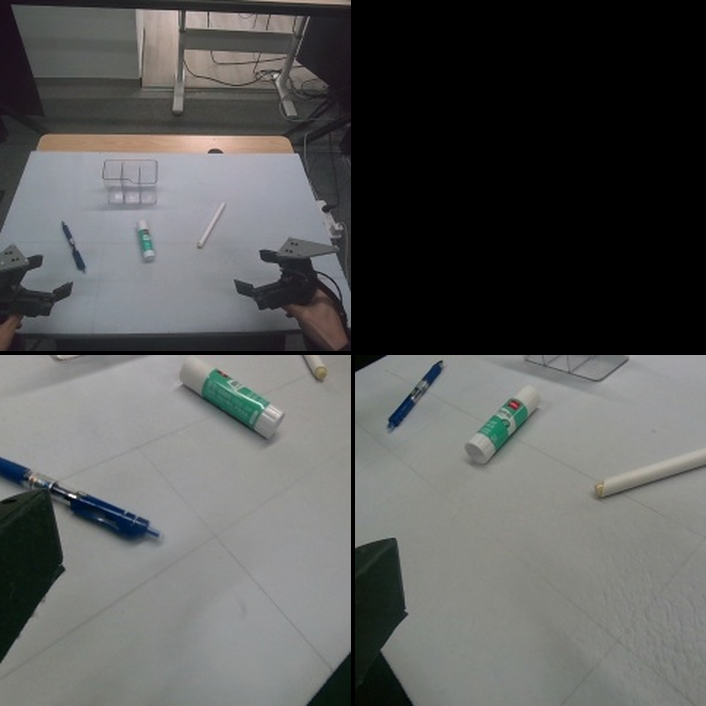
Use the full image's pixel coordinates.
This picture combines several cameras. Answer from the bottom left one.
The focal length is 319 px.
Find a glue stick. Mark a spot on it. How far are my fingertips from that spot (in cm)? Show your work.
Where the fingertips would meet: at (208, 517), depth ≈ 10.8 cm
Glue stick: at (233, 396), depth ≈ 26.4 cm
Forward = object depth - fingertip depth = 26.4 - 10.8 = 15.6 cm
Right of the fingertips ≈ 2.7 cm
Down from the fingertips ≈ -10.7 cm
Straight-line distance = √(forward² + right² + down²) = √(15.6² + 2.7² + (-10.7)²) = 19.1 cm
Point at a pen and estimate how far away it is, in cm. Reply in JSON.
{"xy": [57, 490], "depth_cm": 20.2}
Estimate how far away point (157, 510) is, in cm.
21.7
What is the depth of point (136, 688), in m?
0.160
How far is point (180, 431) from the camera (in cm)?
26.0
